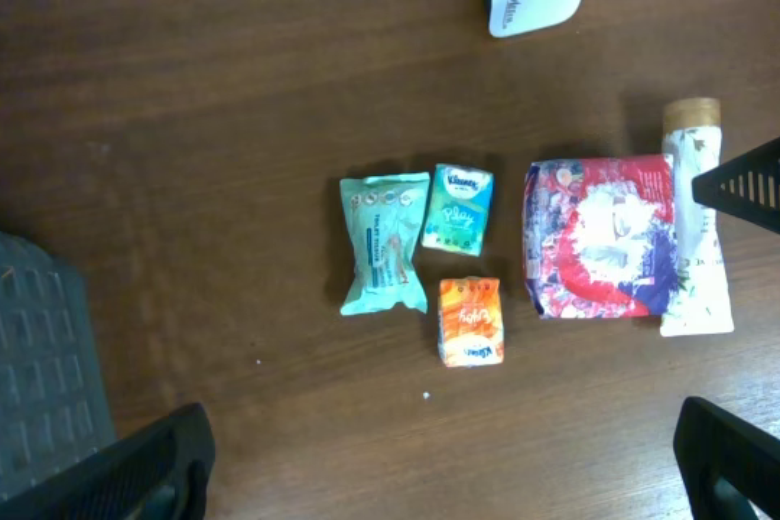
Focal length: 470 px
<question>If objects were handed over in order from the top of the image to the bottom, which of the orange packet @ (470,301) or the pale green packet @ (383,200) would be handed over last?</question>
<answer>the orange packet</answer>
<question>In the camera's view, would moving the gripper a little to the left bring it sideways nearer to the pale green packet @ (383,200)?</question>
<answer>yes</answer>
